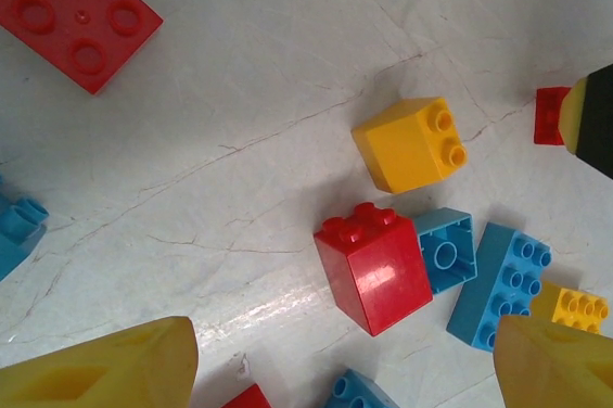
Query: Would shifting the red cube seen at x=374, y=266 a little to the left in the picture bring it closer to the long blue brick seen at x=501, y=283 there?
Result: No.
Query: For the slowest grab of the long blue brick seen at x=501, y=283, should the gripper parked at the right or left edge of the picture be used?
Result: Left.
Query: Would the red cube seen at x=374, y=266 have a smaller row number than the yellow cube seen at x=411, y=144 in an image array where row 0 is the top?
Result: No.
